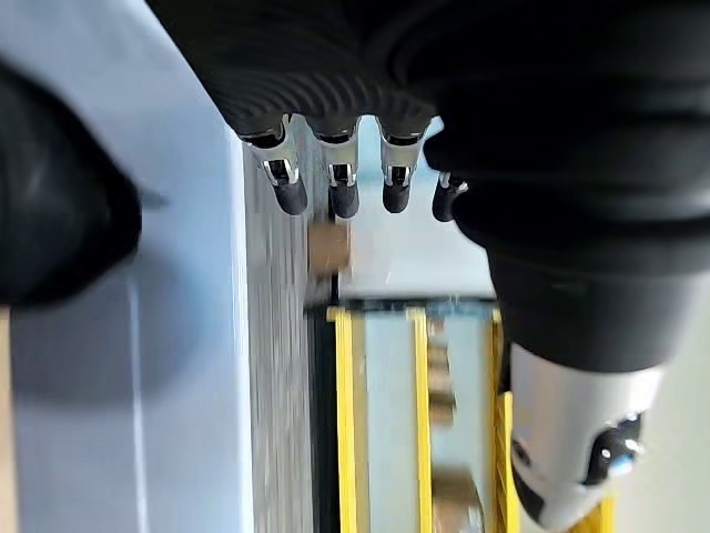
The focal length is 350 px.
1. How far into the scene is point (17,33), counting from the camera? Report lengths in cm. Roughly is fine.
14 cm from the camera.
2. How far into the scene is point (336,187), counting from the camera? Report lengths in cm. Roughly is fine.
17 cm from the camera.
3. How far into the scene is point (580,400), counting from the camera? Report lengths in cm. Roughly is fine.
6 cm from the camera.
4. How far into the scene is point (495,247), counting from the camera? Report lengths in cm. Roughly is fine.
6 cm from the camera.
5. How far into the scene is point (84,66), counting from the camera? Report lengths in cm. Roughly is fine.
17 cm from the camera.
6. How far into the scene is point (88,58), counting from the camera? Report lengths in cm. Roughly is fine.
16 cm from the camera.
